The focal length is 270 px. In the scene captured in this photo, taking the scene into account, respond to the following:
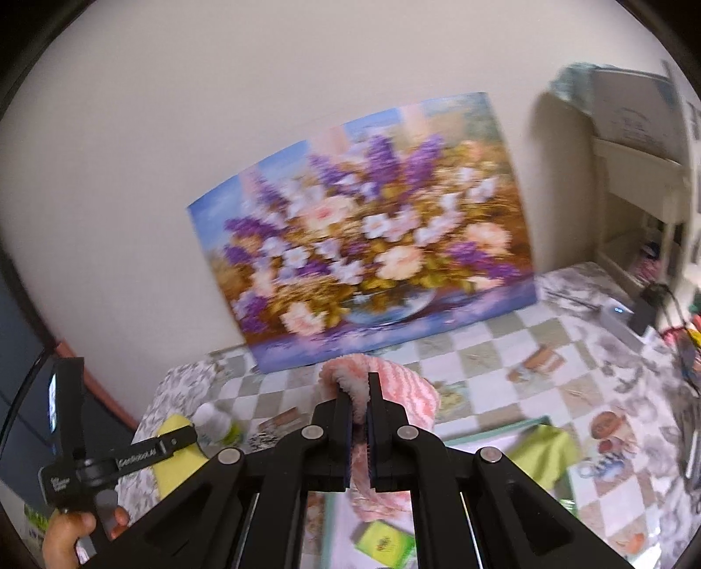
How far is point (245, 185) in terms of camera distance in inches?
16.42

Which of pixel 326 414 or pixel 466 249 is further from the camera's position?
pixel 466 249

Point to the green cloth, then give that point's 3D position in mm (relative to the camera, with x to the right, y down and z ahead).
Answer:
[540,453], at (216, 169, 224)

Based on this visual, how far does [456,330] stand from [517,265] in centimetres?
16.4

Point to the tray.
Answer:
(496, 434)

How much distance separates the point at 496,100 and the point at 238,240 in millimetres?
555

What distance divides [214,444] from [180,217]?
49.7cm

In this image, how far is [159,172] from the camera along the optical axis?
0.431m

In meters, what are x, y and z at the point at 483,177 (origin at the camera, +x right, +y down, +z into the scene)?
(0.208, -0.214, 0.365)

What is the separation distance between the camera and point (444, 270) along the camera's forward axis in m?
0.433

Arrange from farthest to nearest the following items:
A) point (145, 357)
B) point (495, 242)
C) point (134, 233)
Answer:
point (145, 357) → point (134, 233) → point (495, 242)

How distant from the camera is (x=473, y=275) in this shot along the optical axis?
42.9 cm

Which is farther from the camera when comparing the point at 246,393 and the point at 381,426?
the point at 246,393

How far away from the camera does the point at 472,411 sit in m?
0.339

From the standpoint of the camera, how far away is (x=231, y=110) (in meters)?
0.367

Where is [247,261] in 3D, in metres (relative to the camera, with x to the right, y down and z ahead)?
(-0.202, -0.089, 0.471)

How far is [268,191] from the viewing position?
16.46 inches

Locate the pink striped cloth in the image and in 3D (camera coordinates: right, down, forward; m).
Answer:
[394, 389], at (0.019, 0.039, 0.124)

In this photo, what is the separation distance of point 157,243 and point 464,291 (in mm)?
700

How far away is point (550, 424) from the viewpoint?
0.802ft
